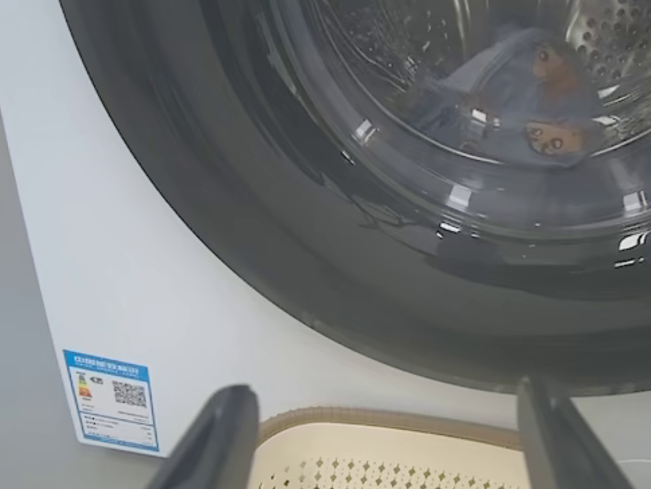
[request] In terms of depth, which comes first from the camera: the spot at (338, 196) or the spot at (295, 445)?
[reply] spot at (338, 196)
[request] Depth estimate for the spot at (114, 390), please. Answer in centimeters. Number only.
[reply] 52.3
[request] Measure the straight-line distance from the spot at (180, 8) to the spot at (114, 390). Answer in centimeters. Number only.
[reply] 31.7
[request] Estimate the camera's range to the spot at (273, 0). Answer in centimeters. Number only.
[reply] 34.7
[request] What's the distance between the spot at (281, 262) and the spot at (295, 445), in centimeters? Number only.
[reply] 17.1
